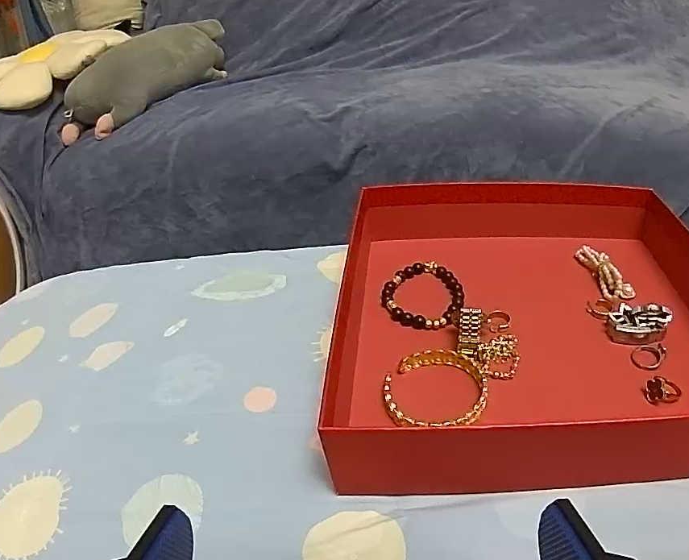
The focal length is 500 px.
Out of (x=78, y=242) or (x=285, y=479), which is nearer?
(x=285, y=479)

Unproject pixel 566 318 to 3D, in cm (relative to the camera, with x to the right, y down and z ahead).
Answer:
(14.4, 2.1, 30.2)

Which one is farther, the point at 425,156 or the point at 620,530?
the point at 425,156

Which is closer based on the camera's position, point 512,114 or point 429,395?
point 429,395

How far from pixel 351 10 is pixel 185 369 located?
42.61 inches

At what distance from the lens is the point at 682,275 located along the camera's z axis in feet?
0.987

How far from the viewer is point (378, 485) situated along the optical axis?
0.210 m

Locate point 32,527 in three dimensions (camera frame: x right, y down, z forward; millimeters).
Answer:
(-181, 129, 217)

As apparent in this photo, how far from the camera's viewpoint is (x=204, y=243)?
3.062 ft

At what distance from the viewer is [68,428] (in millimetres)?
280

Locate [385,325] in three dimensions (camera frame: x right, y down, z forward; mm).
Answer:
(26, 29, 317)

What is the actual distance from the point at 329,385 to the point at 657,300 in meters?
0.247

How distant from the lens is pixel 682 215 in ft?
2.331

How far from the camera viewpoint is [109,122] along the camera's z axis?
95.5 cm

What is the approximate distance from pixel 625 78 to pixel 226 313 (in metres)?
0.930

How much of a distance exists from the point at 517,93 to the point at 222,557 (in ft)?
2.683

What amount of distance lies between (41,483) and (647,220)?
0.478 metres

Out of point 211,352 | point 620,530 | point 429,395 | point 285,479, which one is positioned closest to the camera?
point 620,530

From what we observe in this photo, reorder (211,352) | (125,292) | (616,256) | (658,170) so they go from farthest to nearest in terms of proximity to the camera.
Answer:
(658,170) → (125,292) → (616,256) → (211,352)

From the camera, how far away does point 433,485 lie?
206 millimetres

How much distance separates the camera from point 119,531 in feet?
0.698

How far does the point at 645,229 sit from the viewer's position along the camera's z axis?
1.190 feet

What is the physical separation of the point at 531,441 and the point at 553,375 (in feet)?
0.302
